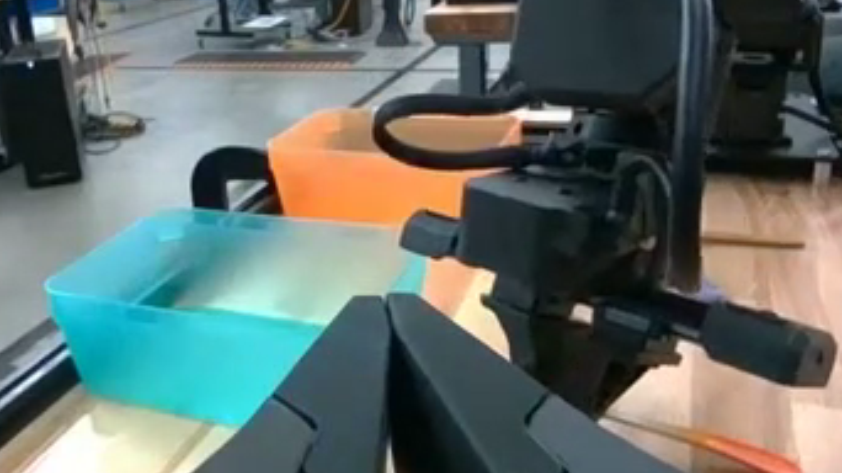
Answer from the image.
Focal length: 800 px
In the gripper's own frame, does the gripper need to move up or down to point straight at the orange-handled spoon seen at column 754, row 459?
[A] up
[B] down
[B] down
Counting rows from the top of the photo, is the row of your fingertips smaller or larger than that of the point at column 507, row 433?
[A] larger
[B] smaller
[B] smaller
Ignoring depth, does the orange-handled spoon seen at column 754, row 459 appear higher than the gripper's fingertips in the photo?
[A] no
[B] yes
[A] no
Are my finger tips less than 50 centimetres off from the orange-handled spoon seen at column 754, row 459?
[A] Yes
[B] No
[A] Yes
